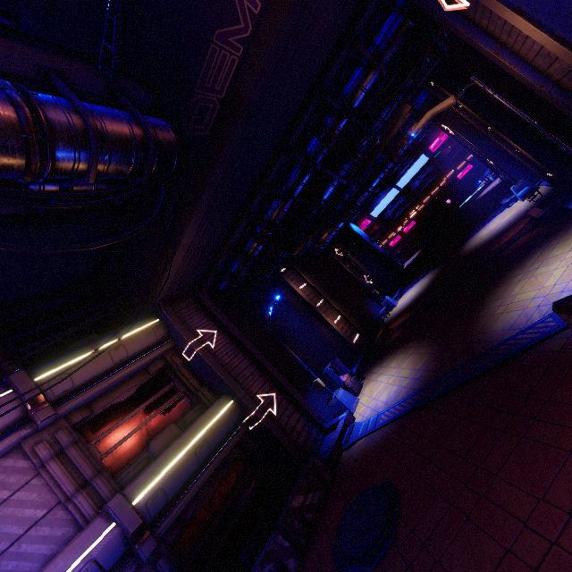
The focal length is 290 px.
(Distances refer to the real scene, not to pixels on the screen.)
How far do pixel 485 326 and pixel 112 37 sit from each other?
15.4 meters

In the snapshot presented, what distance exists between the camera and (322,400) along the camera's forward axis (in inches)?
565

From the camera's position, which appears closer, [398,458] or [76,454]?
[398,458]

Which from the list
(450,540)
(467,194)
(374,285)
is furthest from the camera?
(467,194)

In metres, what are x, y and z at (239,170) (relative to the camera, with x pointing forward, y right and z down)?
(9.34, -1.50, -3.78)

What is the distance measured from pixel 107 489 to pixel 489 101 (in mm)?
19500

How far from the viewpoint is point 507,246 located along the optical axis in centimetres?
1368

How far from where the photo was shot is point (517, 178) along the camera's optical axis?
733 inches

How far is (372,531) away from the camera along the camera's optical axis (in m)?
6.32

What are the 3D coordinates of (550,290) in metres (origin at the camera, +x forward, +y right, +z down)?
(8.28, 7.65, 0.12)

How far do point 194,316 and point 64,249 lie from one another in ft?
24.9

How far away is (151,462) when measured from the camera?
9648mm

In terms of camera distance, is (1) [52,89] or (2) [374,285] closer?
(1) [52,89]

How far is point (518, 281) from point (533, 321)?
311 centimetres

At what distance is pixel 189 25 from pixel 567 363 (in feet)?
39.3

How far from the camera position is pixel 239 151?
859cm

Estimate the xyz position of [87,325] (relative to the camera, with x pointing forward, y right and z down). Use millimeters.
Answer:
(11742, -8164, 1633)

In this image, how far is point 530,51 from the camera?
19.8ft

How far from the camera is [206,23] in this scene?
7.28 m

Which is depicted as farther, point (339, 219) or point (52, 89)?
point (339, 219)

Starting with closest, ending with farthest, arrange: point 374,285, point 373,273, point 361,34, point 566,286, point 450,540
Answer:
point 450,540 < point 566,286 < point 361,34 < point 374,285 < point 373,273

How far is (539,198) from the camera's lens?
15000mm

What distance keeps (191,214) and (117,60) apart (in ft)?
13.7
